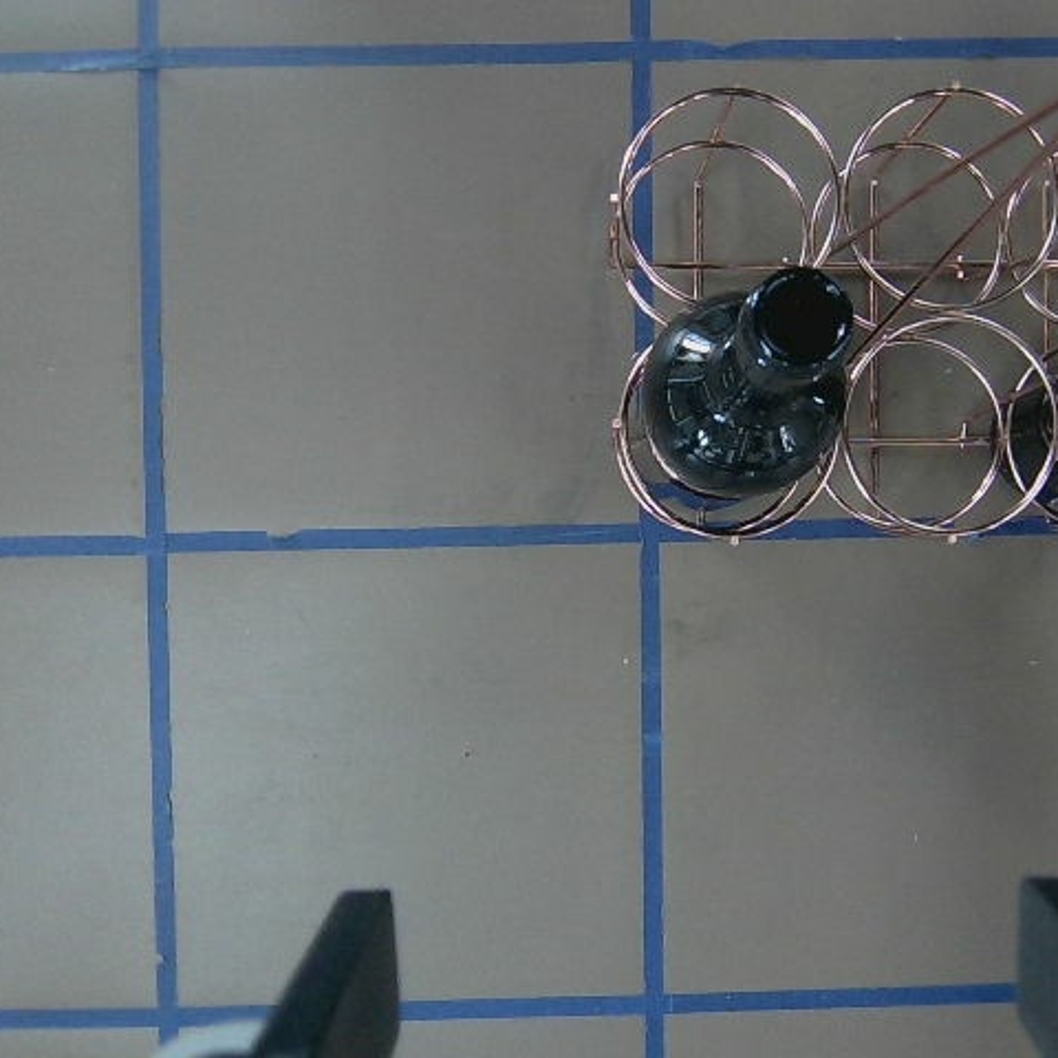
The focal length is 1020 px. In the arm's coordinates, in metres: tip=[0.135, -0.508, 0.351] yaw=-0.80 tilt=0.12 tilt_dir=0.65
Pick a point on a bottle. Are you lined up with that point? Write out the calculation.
Bottle: at (768, 439)
Spot straight below the gripper: (642, 665)
Offset right in the image ≈ 0.039 m
Offset up in the image ≈ 0.093 m
Image right, in the arm's axes = (cos(yaw), sin(yaw)) = (cos(-0.80), sin(-0.80)) = (0.697, -0.717)
Image up, in the arm's axes = (-sin(yaw), cos(yaw)) = (0.717, 0.697)
Move = offset right · image right + offset up · image up = 0.039 · (0.697, -0.717) + 0.093 · (0.717, 0.697) = (0.094, 0.037) m
New position = tip + move = (0.135, -0.508) + (0.094, 0.037) = (0.229, -0.471) m
Distance to move = √(0.094² + 0.037²) = 0.101 m
Lined up (within 0.02 m)? 0.101 ≥ 0.02, so no
